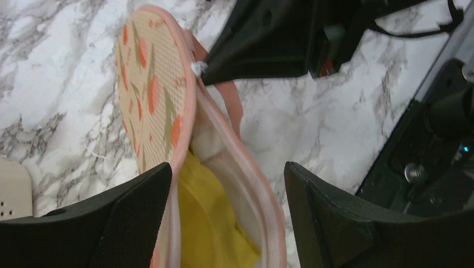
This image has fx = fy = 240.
the laundry bag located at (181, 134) left or right of hand: left
the laundry bag along-axis offset from the jaw tips: 2.4 centimetres
